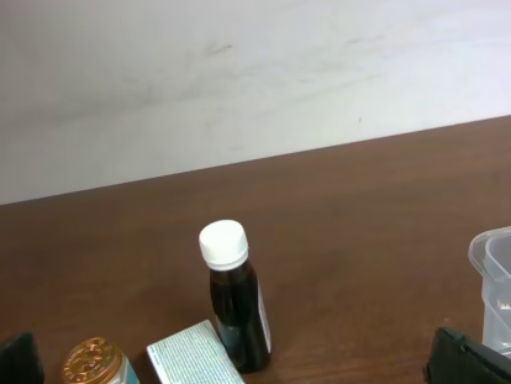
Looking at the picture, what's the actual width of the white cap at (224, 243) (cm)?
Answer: About 2.9 cm.
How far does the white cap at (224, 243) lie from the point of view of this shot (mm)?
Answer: Around 250 mm.
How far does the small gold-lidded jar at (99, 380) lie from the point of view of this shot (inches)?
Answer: About 10.2 in from the camera.
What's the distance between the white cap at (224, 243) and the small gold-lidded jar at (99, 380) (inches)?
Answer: ~4.8 in
